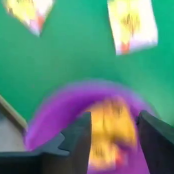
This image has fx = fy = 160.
What is the full left/right, up/down, forward/back move of the jaws toward the purple bucket at (48,120)? A rough figure will do. Use a full sentence.
Answer: Relative to the jaws and in their own frame, the purple bucket at (48,120) is 3 in to the left, 2 in down and 4 in forward.
